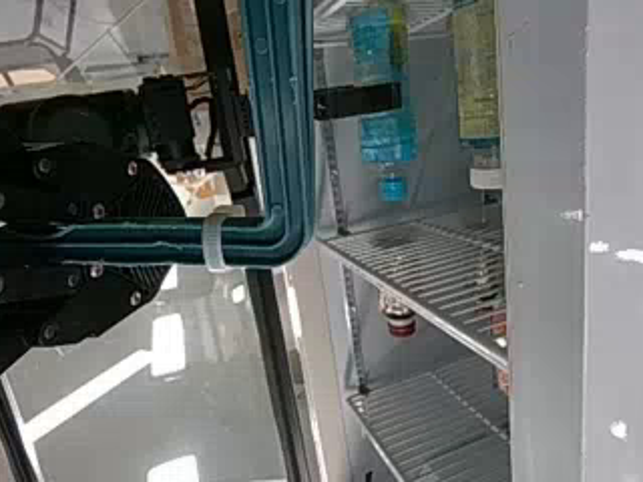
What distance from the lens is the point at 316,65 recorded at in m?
0.62

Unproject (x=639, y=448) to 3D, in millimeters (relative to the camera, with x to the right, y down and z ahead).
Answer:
(128, 84, 174)

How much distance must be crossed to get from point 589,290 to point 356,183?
524mm

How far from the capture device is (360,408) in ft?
2.48

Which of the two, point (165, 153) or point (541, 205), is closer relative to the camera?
point (541, 205)

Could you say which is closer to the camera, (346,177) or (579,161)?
(579,161)

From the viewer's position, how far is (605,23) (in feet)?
0.46

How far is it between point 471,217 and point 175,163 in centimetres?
47.8

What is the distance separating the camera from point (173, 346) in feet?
2.49

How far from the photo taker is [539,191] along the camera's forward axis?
0.17 meters

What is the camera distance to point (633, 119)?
0.468 ft

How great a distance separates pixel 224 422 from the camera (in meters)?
0.81

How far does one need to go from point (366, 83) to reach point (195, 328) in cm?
51.1

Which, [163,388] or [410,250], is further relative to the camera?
[163,388]

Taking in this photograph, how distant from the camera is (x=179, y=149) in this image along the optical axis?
1.498 ft

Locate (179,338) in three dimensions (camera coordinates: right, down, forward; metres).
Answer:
(-0.247, 0.170, 0.757)

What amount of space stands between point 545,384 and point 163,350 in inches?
27.22

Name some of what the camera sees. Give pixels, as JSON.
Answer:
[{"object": "pale band", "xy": [218, 239]}]
